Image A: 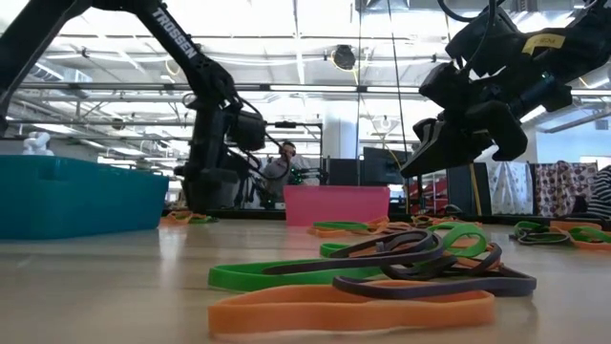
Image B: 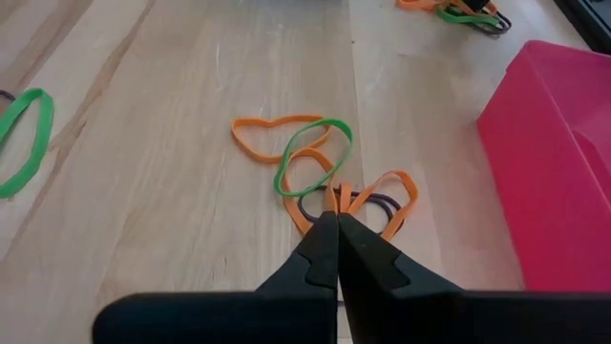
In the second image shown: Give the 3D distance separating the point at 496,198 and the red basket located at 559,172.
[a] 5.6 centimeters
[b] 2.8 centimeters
a
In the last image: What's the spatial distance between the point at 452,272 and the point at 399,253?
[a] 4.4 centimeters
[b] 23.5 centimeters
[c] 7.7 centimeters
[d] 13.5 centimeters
d
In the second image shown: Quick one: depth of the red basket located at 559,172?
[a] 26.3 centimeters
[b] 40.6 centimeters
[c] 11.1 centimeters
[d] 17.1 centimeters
d
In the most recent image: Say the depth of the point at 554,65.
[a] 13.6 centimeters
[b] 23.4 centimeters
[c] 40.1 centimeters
b
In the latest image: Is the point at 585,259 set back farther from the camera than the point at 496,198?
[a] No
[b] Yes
a
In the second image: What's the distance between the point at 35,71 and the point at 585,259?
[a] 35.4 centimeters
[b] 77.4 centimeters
a
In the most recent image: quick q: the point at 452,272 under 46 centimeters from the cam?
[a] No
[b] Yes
b
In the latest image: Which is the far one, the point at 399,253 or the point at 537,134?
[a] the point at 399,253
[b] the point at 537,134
b
